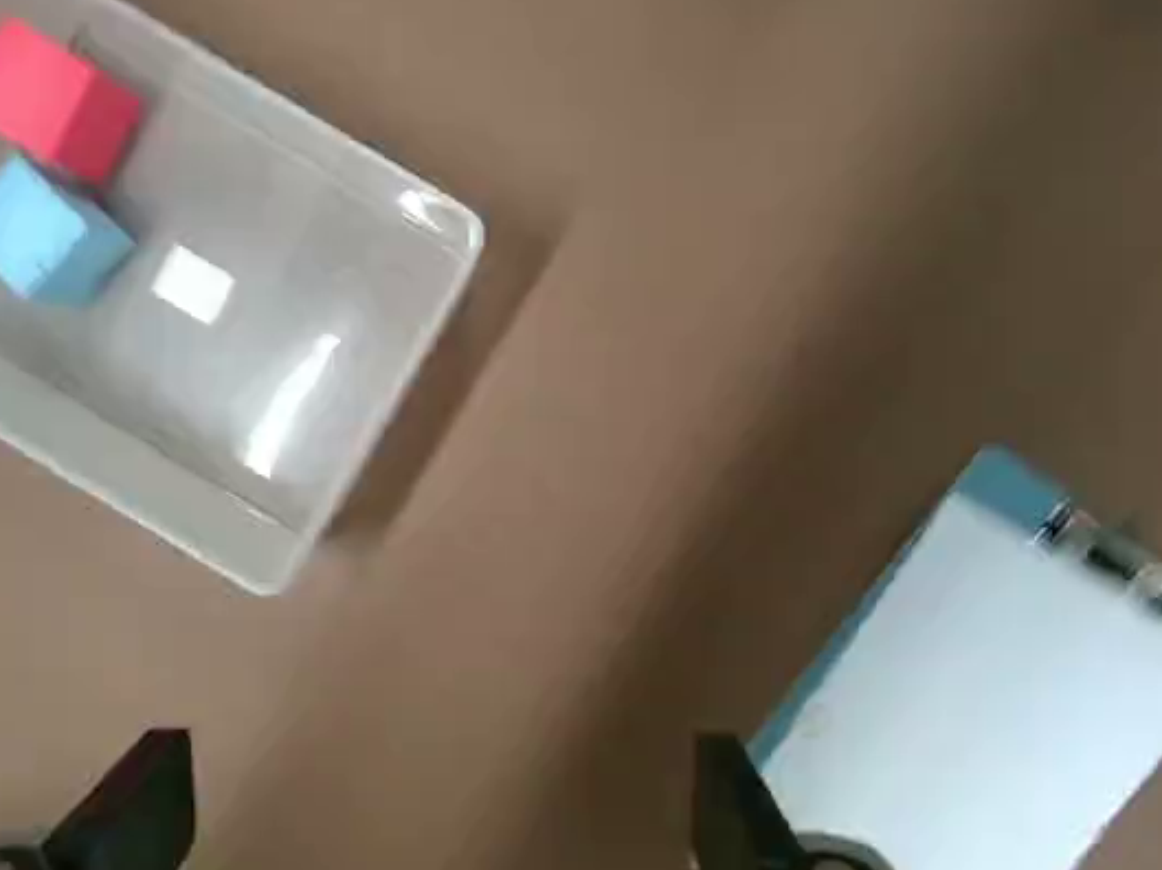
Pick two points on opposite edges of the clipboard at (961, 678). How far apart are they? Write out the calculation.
Actual size ≈ 22.5 cm
Edges: (861, 599), (1124, 805)
Apparent size = sqrt((1124 - 861)^2 + (805 - 599)^2) = 334 px
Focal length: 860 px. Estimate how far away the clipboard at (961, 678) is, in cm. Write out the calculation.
Depth = focal length * actual size / apparent size = 860 * 22.5 / 334 = 57.9 cm
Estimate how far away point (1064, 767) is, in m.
0.561
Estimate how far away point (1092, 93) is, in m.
0.516
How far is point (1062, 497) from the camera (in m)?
0.541
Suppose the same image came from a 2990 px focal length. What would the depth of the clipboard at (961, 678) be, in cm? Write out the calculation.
Depth = focal length * actual size / apparent size = 2990 * 22.5 / 334 = 201.4 cm
